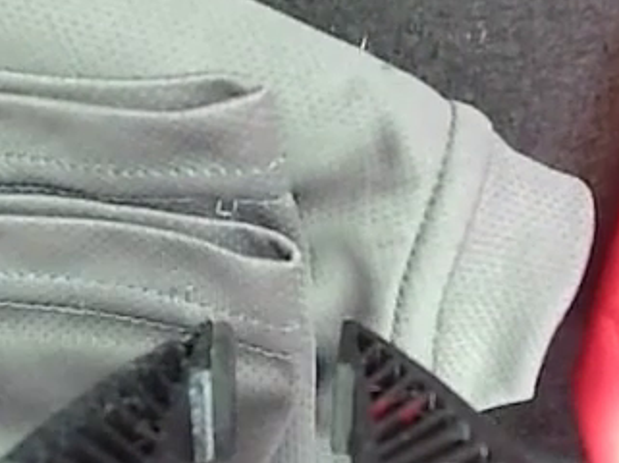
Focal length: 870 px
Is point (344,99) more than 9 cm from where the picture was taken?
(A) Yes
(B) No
(A) Yes
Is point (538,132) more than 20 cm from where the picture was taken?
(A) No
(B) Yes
(A) No
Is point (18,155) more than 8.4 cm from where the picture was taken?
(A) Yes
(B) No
(A) Yes
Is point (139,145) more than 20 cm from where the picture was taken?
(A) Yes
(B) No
(B) No
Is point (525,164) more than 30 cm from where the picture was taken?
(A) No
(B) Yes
(A) No
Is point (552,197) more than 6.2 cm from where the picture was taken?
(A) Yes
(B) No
(A) Yes
